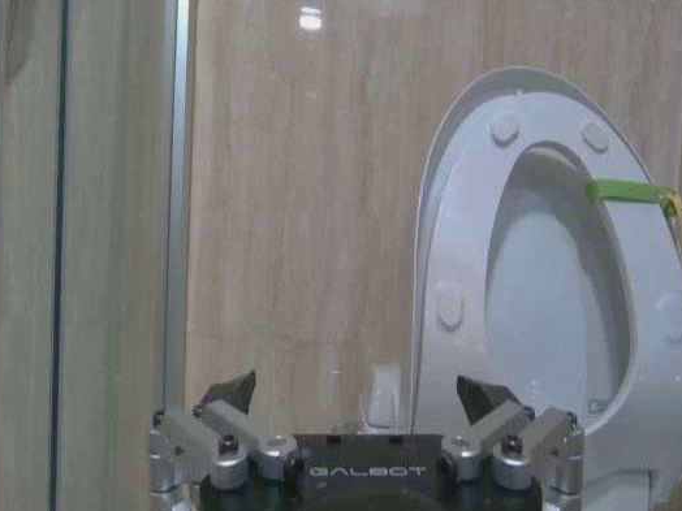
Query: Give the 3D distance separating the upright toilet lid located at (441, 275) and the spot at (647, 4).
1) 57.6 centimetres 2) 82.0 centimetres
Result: 2
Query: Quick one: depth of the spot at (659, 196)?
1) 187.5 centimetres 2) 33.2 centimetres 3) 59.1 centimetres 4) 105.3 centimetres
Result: 3
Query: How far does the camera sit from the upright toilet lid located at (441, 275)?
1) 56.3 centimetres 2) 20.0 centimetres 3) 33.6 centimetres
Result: 1
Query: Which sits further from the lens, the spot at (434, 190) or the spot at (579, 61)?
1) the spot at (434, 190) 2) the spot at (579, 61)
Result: 2
